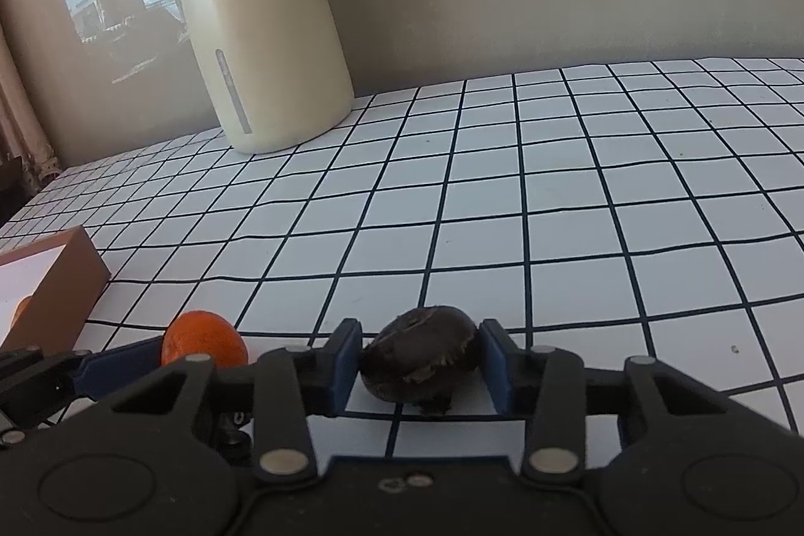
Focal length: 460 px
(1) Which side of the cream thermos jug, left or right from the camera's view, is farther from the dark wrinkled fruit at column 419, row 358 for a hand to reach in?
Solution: Left
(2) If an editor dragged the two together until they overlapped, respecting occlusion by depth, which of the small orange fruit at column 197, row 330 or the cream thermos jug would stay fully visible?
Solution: The small orange fruit
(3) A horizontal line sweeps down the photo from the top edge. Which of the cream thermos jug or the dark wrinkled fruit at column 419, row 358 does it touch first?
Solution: The cream thermos jug
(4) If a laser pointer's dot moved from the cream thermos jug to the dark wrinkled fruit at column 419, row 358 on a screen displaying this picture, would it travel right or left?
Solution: Right
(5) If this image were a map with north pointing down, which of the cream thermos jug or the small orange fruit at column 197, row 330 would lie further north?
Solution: The small orange fruit
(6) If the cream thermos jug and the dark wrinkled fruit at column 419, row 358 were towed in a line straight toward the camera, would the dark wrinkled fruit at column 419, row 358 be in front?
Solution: Yes
